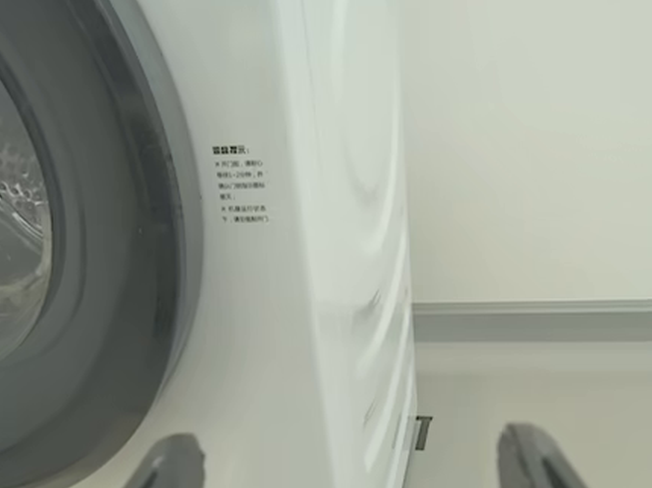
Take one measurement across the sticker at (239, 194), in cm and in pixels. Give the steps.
True size ≈ 4.6 cm
Edges: (238, 144), (241, 224)
Size in the image = √((241 − 238)² + (224 − 144)²) = 80 px
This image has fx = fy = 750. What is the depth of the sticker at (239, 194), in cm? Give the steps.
Depth = focal length × true size / size in the image = 750 × 4.6 / 80 = 43.1 cm
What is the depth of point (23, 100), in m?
0.418
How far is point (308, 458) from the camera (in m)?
0.522
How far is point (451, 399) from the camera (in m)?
1.036
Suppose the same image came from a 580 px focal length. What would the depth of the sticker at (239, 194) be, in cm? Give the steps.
Depth = focal length × true size / size in the image = 580 × 4.6 / 80 = 33.4 cm
